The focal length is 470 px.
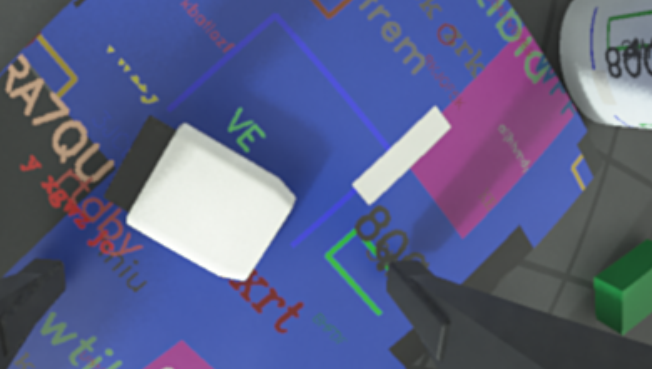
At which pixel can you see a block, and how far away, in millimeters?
(634,286), 172 millimeters

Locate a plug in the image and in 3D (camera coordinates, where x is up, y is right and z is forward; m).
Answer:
(199, 197), at (-0.004, -0.031, 0.116)

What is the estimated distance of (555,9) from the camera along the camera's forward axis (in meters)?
0.162

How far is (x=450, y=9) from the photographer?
132 mm

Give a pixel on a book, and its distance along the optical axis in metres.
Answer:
(298, 80), 0.125 metres

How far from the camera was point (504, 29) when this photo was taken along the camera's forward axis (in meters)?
0.137

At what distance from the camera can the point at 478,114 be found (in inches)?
5.48
